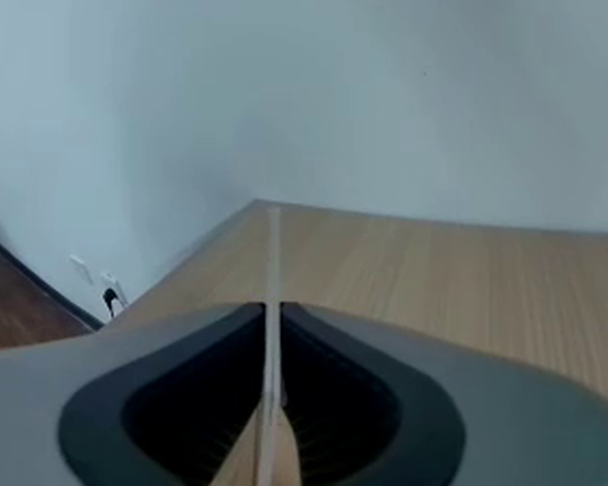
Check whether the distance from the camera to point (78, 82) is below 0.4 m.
nope
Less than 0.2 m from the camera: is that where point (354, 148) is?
nope
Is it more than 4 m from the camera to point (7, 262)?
nope
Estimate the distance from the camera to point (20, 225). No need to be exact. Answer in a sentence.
The camera is 1.12 m from point (20, 225).
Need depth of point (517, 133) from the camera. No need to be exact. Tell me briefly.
Close to 0.30 m.
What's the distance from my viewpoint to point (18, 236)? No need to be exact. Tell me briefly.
About 1.22 m.
